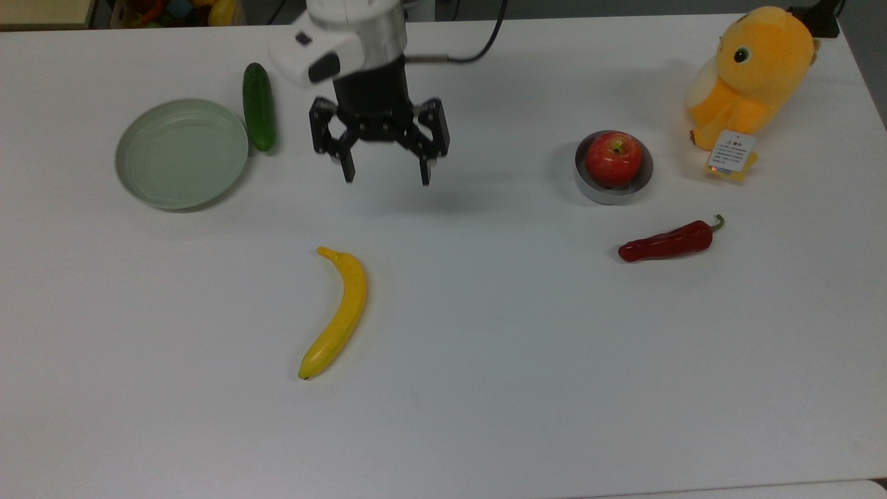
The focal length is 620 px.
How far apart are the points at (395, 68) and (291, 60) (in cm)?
10.2
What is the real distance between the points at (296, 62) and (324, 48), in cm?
2.7
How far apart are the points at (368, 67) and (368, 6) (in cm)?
7.6
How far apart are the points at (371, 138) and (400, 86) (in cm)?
8.0
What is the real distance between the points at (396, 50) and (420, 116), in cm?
8.6
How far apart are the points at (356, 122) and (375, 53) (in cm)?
10.3
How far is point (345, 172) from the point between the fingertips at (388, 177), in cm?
5.0
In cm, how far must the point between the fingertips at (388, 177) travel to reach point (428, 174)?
5.3
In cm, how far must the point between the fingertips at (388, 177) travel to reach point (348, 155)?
5.3
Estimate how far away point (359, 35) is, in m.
0.549
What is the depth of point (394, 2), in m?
0.557
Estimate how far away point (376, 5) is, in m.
0.537
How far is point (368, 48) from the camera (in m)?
0.560
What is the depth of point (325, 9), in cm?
53.8
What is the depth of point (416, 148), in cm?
67.4
